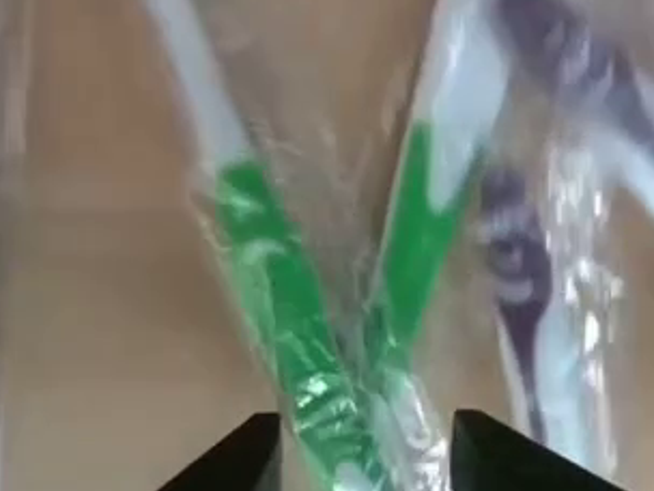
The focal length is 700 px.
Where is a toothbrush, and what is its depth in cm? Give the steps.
Position in the image: (272, 276)
Edge pixels: (253, 333), (323, 306)
Size in the image = √((323 - 253)² + (333 - 306)²) = 75 px
Real size ≈ 1.2 cm
Depth = focal length · real size / size in the image = 700 · 1.2 / 75 = 11.2 cm
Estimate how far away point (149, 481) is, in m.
0.118
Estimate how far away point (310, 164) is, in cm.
10.8
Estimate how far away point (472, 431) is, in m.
0.098
